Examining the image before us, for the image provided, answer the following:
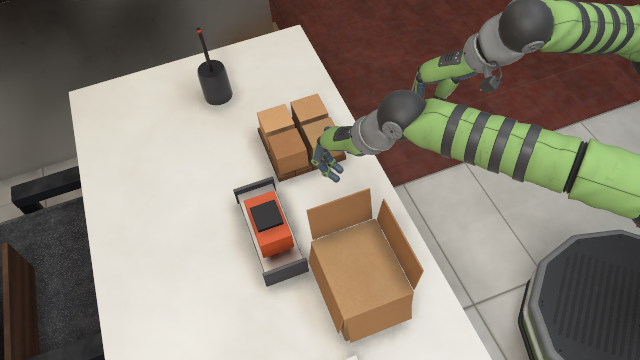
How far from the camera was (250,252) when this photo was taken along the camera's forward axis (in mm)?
1365

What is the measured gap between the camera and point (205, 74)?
1.603 m

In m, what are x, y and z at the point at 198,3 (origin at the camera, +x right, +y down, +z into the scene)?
(-0.491, -0.714, 2.192)

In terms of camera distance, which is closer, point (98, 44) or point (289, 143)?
point (289, 143)

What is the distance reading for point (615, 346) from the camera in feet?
5.380

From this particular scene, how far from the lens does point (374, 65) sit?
9.199 ft

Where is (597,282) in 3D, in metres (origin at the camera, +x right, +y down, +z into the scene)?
(0.904, 0.334, 1.765)

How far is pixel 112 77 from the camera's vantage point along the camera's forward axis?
7.576 ft

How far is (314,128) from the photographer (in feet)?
4.845

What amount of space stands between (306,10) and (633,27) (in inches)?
95.96

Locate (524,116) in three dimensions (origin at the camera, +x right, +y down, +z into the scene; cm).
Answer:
(95.7, -29.7, 253.5)

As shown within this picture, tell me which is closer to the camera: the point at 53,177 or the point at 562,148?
the point at 562,148

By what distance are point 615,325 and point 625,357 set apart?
0.099 metres

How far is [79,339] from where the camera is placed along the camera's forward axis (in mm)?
1437

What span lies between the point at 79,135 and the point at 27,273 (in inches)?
16.74

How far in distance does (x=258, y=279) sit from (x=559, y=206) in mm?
1476

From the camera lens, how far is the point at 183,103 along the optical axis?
1.693 m

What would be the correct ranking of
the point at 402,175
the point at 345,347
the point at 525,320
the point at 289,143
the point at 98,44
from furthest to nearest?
the point at 402,175
the point at 98,44
the point at 525,320
the point at 289,143
the point at 345,347

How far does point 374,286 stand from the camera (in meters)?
1.149

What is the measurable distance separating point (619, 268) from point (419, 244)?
2.857ft

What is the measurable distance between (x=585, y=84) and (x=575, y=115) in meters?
0.223

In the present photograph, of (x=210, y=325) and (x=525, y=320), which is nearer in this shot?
(x=210, y=325)

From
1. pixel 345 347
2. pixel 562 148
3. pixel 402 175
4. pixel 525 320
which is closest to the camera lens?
pixel 562 148
